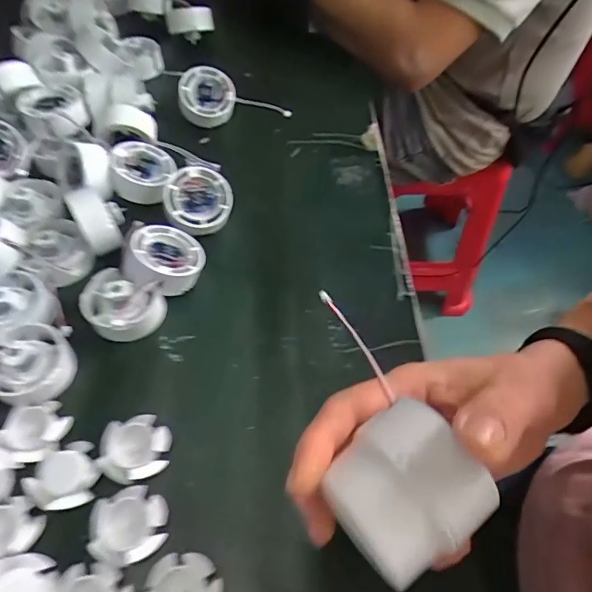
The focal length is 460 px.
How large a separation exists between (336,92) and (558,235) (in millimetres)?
860

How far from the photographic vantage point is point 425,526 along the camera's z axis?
161mm

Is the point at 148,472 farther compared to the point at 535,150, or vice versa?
the point at 535,150

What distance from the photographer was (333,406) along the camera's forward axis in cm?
20.0

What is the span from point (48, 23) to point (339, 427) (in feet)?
1.81

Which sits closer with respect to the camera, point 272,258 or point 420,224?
point 272,258

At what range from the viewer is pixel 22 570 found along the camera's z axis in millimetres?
256

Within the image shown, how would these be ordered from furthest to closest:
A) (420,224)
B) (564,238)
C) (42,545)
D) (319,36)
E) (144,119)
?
(420,224)
(564,238)
(319,36)
(144,119)
(42,545)

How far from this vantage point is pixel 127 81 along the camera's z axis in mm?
458

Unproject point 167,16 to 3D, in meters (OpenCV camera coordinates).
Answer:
(-0.159, -0.345, 0.574)

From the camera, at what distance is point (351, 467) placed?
0.17 m

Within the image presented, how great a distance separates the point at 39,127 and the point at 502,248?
1060mm

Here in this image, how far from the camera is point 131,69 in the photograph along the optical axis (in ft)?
1.64

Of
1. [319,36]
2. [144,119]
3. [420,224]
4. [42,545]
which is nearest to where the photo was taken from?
[42,545]

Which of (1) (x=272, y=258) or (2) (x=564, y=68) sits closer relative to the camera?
(1) (x=272, y=258)

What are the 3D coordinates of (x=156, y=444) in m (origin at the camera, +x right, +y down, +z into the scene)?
(-0.089, 0.095, 0.296)

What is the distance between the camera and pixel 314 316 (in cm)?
36.5

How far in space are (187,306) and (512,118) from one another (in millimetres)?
673

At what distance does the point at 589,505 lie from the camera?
1.203 feet

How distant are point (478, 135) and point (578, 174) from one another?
1083mm

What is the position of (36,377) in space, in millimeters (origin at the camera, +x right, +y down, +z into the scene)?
(-179, 56, 321)

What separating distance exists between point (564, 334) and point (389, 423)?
0.512ft

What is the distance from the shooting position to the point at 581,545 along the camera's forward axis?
34.9 centimetres
